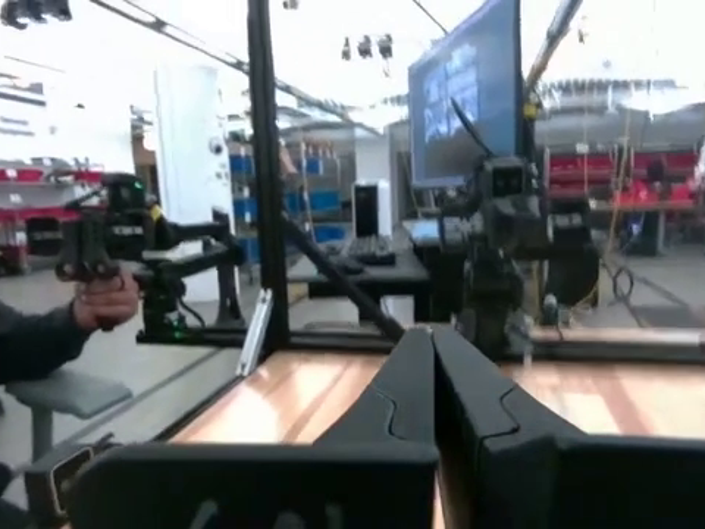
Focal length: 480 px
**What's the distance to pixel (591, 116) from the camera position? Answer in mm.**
4507 mm

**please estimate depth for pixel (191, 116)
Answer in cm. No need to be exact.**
397 cm

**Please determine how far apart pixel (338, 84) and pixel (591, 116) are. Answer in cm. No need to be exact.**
252 cm

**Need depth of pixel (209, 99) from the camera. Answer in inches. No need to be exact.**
159 in

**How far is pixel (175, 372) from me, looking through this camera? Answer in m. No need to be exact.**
0.75 m

